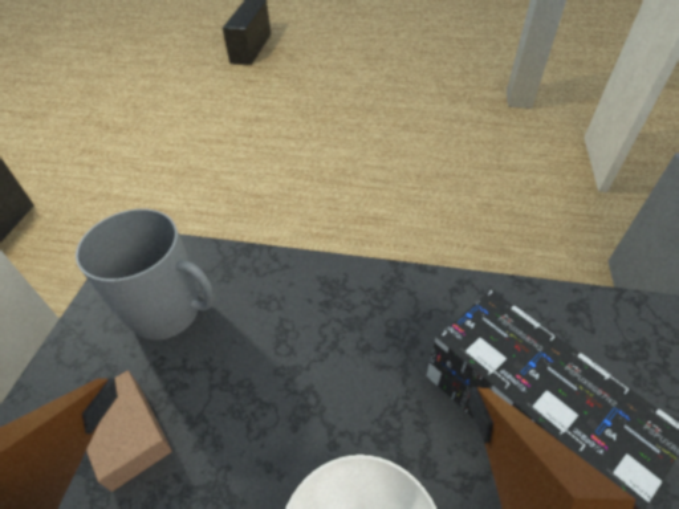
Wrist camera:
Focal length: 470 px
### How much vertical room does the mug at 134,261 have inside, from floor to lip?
11 centimeters

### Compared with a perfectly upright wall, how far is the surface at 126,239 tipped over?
1°

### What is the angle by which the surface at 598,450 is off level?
0°

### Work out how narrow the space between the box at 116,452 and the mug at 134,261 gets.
5 centimeters

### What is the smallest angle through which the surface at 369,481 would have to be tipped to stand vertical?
46°

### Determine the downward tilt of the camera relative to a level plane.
49°

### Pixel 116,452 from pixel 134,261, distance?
21 centimeters

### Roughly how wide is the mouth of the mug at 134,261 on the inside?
9 centimeters

